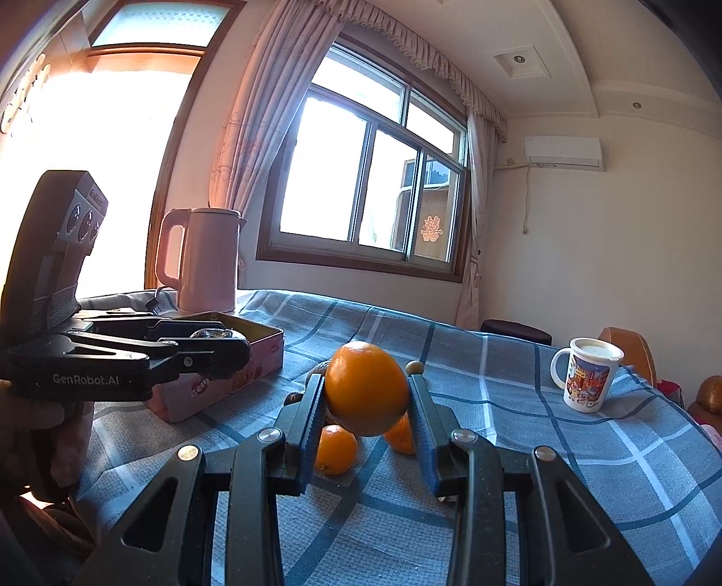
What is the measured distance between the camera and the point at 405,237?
6.645 ft

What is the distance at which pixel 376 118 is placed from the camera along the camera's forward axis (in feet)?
5.008

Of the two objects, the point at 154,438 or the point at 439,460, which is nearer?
the point at 439,460

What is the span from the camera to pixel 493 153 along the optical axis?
2221mm

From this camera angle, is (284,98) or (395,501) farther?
(284,98)

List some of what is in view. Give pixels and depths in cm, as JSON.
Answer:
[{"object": "mug", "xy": [587, 381], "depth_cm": 29.7}]

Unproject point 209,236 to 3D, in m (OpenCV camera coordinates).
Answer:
(-0.313, -0.149, 0.482)

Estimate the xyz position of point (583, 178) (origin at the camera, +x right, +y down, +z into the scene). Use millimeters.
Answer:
(1956, -1180, 1681)

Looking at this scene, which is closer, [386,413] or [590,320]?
[386,413]

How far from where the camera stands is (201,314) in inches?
14.88

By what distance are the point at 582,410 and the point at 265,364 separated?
1.520 ft

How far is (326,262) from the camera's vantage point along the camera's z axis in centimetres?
152.8

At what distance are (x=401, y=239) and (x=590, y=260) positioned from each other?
166.4cm

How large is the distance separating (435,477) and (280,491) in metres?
0.045

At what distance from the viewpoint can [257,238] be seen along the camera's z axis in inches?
49.17

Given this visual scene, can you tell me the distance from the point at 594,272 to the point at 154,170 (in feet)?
9.918

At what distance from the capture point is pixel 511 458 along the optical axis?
0.067m

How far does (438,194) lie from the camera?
2211 millimetres
